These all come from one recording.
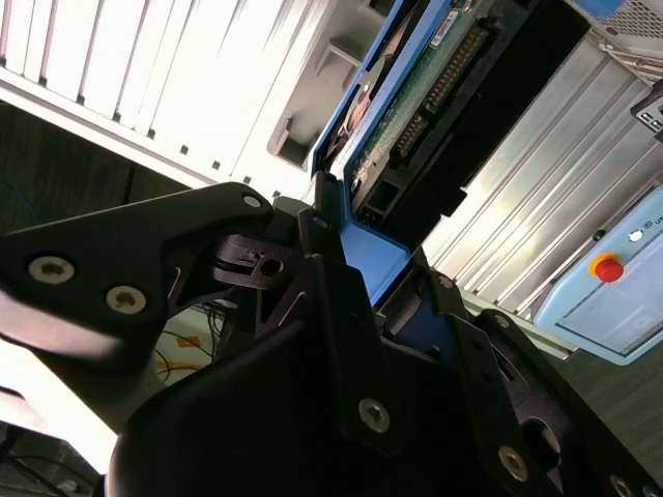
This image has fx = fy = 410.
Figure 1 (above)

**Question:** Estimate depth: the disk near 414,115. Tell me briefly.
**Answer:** Somewhere near 5 inches.

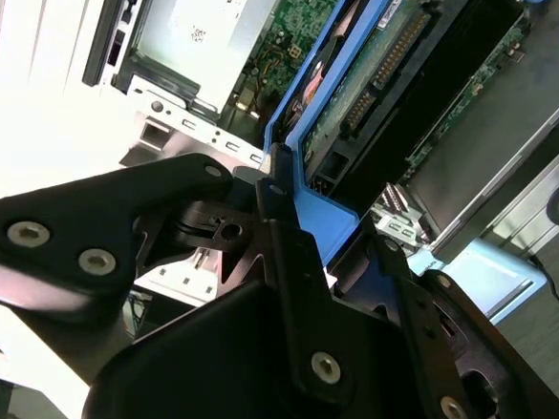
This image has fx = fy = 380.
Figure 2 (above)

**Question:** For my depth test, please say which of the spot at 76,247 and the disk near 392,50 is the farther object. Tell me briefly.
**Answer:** The disk near 392,50 is farther.

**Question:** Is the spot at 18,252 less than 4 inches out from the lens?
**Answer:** Yep.

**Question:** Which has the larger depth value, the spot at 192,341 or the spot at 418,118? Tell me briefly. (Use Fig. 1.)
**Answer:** The spot at 192,341 lies farther out.

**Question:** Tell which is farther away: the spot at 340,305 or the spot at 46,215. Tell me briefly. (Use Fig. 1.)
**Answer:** That would be the spot at 46,215.

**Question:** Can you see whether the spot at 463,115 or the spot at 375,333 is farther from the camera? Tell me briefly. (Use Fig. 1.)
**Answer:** the spot at 463,115

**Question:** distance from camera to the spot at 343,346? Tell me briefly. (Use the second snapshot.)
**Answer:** Around 3 inches.

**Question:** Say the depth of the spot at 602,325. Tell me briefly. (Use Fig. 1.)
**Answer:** 23 inches from the camera.

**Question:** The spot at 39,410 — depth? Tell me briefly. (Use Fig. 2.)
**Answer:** About 79 inches.

